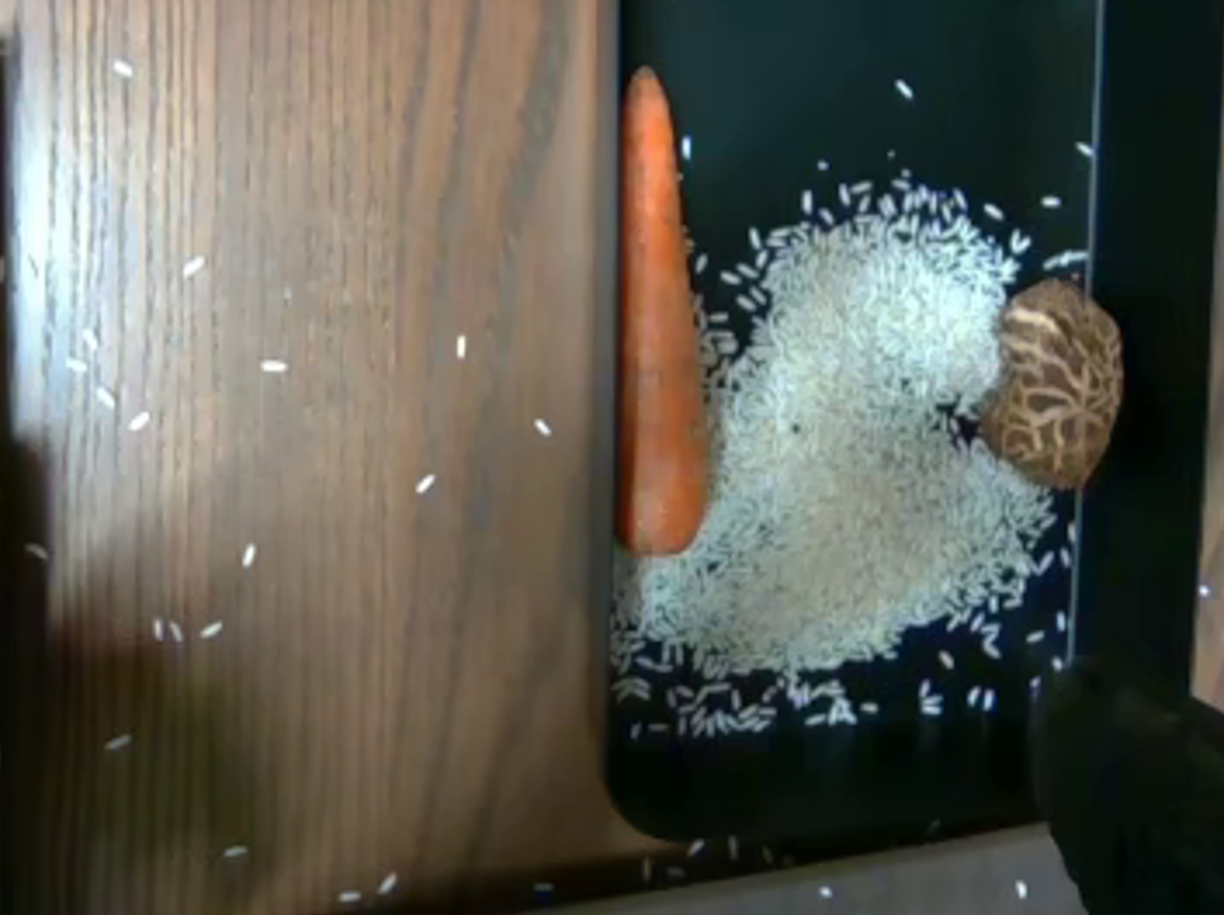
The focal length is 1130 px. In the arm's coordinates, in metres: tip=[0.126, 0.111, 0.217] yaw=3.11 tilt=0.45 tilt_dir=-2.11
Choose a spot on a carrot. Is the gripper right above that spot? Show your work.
Carrot: pixel (664, 414)
Going straight down, the gripper lands at: (318, 388)
Gap right in the picture: about 0.091 m
Gap up in the picture: about -0.005 m
Picture right, in the arm's axes = (cos(yaw), sin(yaw)) = (cos(3.11), sin(3.11)) = (-1.000, 0.032)
Picture up, in the arm's axes = (-sin(yaw), cos(yaw)) = (-0.032, -1.000)
Move = gap right * picture right + gap up * picture up = 0.091 * (-1.000, 0.032) + (-0.005) * (-0.032, -1.000) = (-0.091, 0.008) m
New position = tip + move = (0.126, 0.111) + (-0.091, 0.008) = (0.035, 0.119) m
Distance to move = sqrt((-0.091)^2 + 0.008^2) = 0.091 m
Lined up (within 0.02 m)? 0.091 >= 0.02, so no
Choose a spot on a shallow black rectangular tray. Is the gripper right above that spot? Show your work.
Shallow black rectangular tray: pixel (1041, 15)
Going straight down, the gripper lands at: (318, 388)
Gap right in the picture: about 0.222 m
Gap up in the picture: about 0.115 m
Picture right, in the arm's axes = (cos(yaw), sin(yaw)) = (cos(3.11), sin(3.11)) = (-1.000, 0.032)
Picture up, in the arm's axes = (-sin(yaw), cos(yaw)) = (-0.032, -1.000)
Move = gap right * picture right + gap up * picture up = 0.222 * (-1.000, 0.032) + 0.115 * (-0.032, -1.000) = (-0.226, -0.108) m
New position = tip + move = (0.126, 0.111) + (-0.226, -0.108) = (-0.100, 0.003) m
Distance to move = sqrt((-0.226)^2 + (-0.108)^2) = 0.250 m
Lined up (within 0.02 m)? 0.250 >= 0.02, so no
